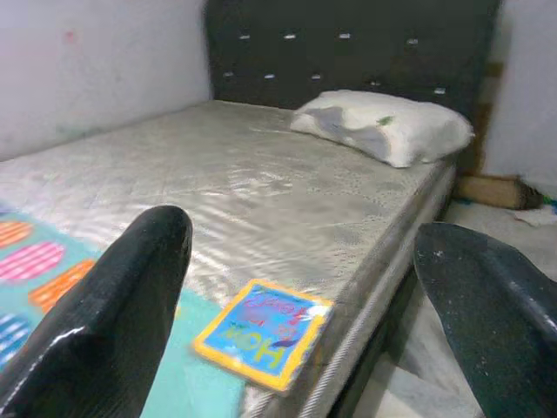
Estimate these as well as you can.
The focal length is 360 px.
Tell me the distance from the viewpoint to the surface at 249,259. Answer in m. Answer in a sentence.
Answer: Relative to the camera, the surface at 249,259 sits at a depth of 0.697 metres.
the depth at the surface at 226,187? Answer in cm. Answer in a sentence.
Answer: Along the camera's viewing axis, the surface at 226,187 is 96.8 centimetres out.
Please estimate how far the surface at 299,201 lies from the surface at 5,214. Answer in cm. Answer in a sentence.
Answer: As the crow flies, the surface at 299,201 to the surface at 5,214 is 69.9 centimetres.
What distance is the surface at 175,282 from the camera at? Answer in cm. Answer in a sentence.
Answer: Along the camera's viewing axis, the surface at 175,282 is 8.6 centimetres out.
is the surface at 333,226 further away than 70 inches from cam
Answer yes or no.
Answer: no
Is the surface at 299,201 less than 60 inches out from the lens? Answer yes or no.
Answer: yes
